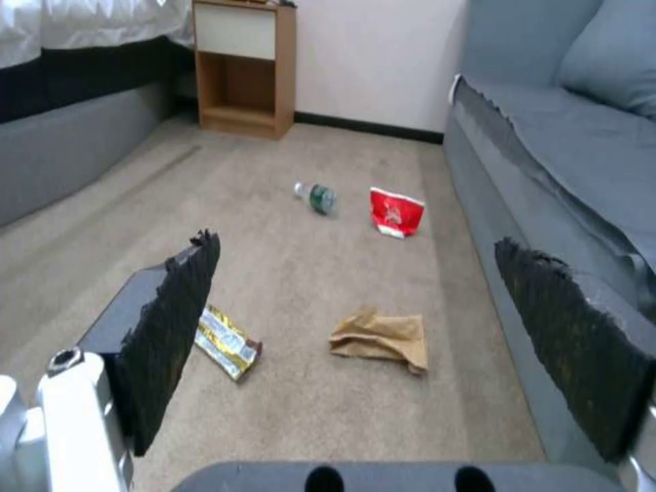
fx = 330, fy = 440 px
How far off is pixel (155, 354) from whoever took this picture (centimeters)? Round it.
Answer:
7 centimeters, roughly.
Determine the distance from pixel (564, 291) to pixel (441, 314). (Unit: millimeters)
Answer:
It's about 695 millimeters.
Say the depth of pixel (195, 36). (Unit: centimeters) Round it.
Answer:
Estimated at 147 centimeters.
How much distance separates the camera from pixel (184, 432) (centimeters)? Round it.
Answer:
Roughly 49 centimeters.
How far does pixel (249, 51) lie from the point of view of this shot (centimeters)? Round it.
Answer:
That's 147 centimeters.
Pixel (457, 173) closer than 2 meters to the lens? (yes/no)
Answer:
Yes
